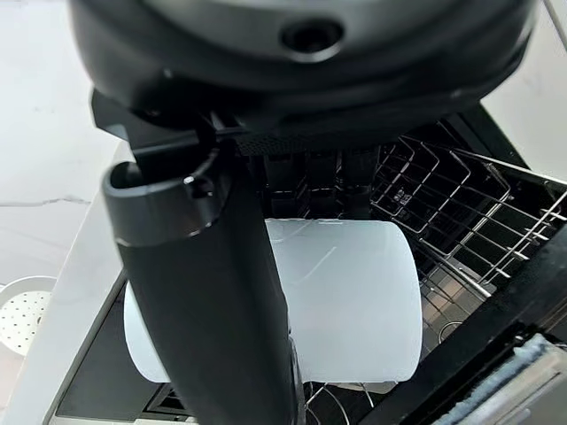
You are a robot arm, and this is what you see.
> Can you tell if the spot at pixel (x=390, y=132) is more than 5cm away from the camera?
Yes
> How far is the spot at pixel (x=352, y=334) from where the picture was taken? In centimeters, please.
I'd say 10.4cm.
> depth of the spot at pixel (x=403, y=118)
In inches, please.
The camera is 2.4in from the spot at pixel (x=403, y=118).
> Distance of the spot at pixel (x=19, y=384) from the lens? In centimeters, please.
Somewhere near 27.2cm.
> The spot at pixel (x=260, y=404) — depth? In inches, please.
Approximately 3.1in.
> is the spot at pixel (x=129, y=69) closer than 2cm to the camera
No
